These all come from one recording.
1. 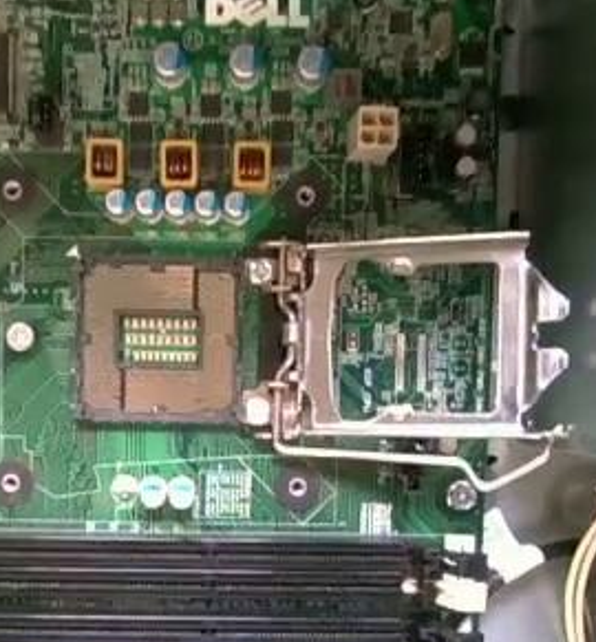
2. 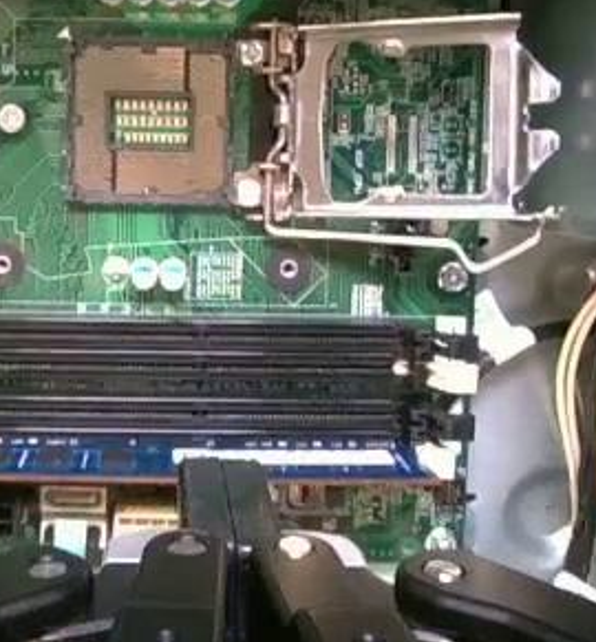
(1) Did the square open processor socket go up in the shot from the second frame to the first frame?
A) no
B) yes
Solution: A
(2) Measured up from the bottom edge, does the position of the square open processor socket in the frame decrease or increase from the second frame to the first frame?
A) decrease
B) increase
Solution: A
